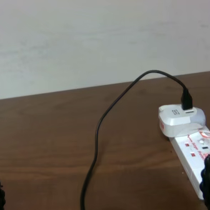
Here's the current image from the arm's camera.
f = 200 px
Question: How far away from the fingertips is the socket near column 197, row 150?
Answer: about 10.0 in

